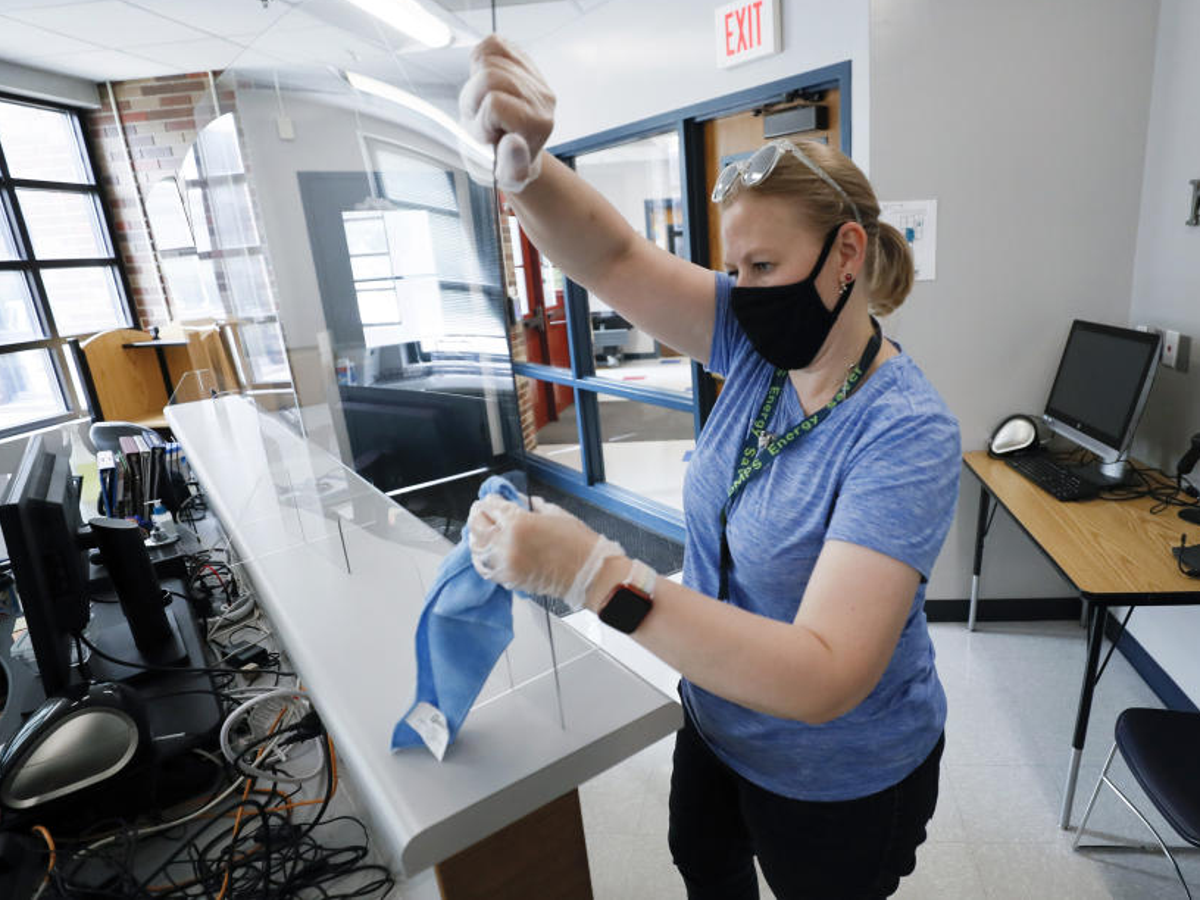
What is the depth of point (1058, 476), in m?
2.117
